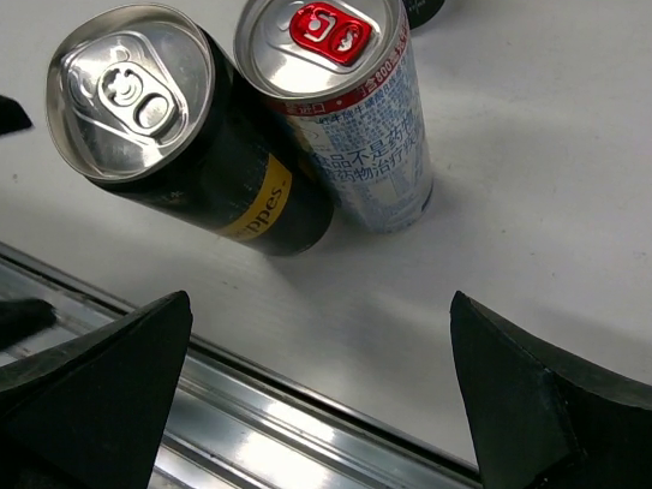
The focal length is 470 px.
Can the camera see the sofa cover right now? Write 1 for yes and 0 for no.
0
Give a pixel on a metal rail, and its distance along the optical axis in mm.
[303, 445], 235 millimetres
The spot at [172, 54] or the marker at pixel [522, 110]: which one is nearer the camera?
I don't see any marker in this image.
